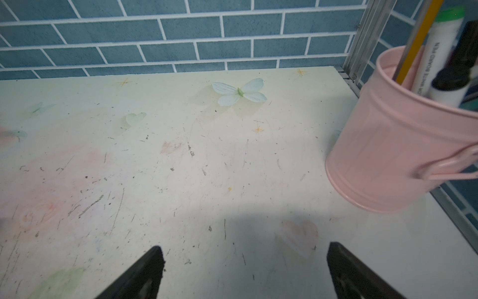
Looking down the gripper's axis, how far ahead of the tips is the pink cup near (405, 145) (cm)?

4.8

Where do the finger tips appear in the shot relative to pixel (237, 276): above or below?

Above.

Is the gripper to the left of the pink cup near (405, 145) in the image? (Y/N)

Y.

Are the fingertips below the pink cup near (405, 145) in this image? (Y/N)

Y.

